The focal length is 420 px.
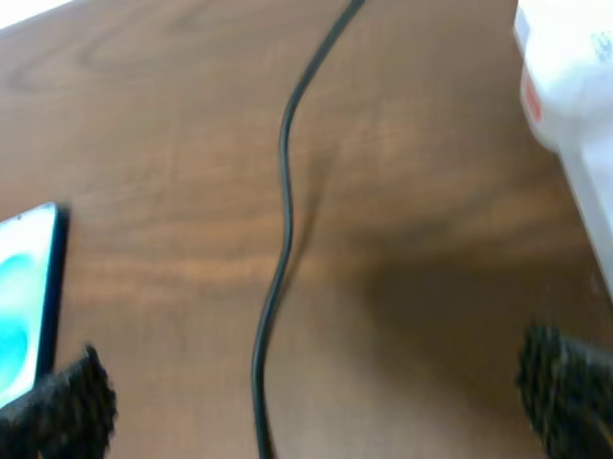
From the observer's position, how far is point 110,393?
99 mm

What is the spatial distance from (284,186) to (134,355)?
5.11 inches

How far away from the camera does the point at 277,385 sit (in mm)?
202

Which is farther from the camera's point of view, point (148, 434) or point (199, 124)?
point (199, 124)

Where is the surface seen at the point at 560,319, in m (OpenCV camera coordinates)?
(0.107, 0.038, 0.176)

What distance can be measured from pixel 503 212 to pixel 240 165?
0.514 feet

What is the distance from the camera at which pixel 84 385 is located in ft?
0.283

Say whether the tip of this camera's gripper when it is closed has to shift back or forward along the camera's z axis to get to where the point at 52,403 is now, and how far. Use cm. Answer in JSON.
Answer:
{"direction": "back", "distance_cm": 1.9}

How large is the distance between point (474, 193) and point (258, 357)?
138mm

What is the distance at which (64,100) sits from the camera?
367 millimetres

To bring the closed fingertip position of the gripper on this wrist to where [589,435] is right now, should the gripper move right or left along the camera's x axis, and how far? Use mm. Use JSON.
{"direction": "right", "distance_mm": 47}

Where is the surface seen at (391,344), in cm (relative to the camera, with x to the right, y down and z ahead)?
(3.9, 5.4, 19.3)

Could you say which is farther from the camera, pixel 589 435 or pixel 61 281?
pixel 61 281

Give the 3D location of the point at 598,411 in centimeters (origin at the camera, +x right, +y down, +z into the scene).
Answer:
(4.7, 3.0, 6.8)

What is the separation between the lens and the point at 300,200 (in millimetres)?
242

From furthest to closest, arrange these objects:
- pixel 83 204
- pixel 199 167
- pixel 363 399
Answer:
pixel 83 204, pixel 199 167, pixel 363 399

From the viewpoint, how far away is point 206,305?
23.3 centimetres

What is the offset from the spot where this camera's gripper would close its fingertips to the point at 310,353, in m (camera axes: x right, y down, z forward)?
(0.004, 0.026, 0.108)

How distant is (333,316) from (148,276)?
122 millimetres

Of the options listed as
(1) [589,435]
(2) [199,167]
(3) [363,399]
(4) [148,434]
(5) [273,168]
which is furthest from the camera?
(2) [199,167]

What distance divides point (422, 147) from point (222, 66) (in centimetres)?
17.2

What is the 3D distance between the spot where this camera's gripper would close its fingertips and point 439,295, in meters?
0.119

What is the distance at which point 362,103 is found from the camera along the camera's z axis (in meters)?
0.257

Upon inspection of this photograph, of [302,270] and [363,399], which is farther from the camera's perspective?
[302,270]

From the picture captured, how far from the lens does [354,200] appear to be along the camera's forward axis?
0.757 feet

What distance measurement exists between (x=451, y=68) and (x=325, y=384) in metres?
0.193

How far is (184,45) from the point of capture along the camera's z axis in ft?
1.122
